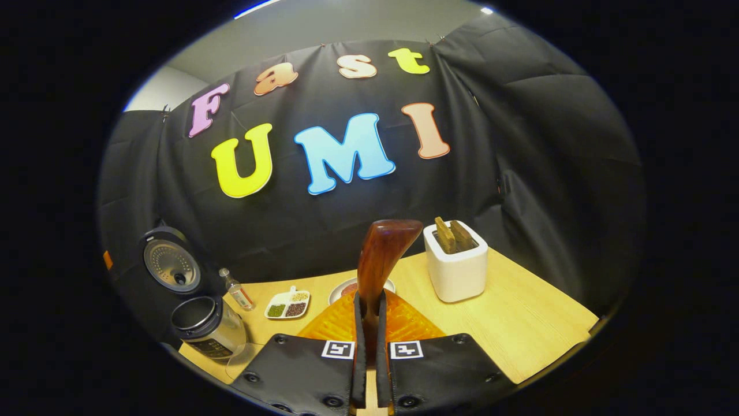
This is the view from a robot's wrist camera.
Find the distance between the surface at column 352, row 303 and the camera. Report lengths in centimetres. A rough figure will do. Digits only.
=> 11
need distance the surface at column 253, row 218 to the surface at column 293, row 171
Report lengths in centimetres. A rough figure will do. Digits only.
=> 30
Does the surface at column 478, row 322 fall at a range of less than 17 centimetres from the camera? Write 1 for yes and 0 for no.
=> 0
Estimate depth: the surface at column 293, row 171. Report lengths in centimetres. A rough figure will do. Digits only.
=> 71
